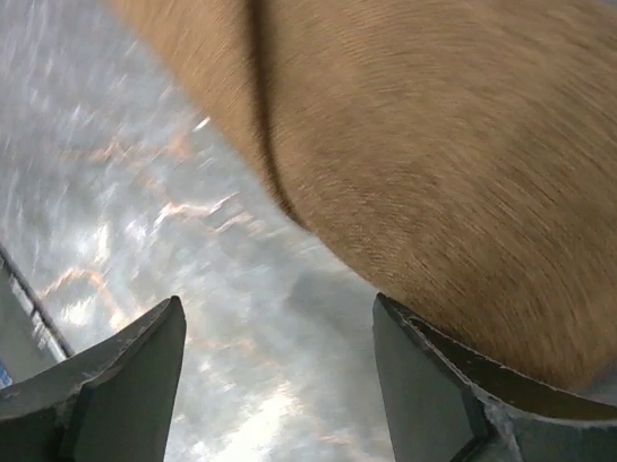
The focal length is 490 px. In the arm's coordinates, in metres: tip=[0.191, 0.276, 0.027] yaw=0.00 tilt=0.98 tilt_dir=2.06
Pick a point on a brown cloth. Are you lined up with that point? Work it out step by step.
Brown cloth: pixel (511, 150)
Going straight down, the gripper lands at: (317, 298)
Gap right in the image ≈ 0.062 m
Gap up in the image ≈ 0.045 m
Image right, in the arm's axes = (cos(yaw), sin(yaw)) = (cos(0.00), sin(0.00)) = (1.000, 0.000)
Image up, in the arm's axes = (-sin(yaw), cos(yaw)) = (0.000, 1.000)
Move = gap right × image right + gap up × image up = 0.062 × (1.000, 0.000) + 0.045 × (0.000, 1.000) = (0.062, 0.045) m
New position = tip + move = (0.191, 0.276) + (0.062, 0.045) = (0.253, 0.321) m
Distance to move = √(0.062² + 0.045²) = 0.077 m
Lined up (within 0.02 m)? 0.077 ≥ 0.02, so no
